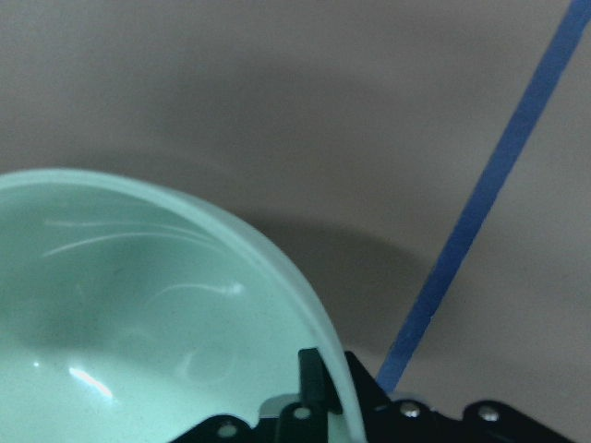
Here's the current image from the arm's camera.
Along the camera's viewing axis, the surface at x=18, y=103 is 17.1 cm out.
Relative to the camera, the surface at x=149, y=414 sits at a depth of 18.2 cm.
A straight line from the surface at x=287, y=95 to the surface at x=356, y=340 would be 10.5 cm long.
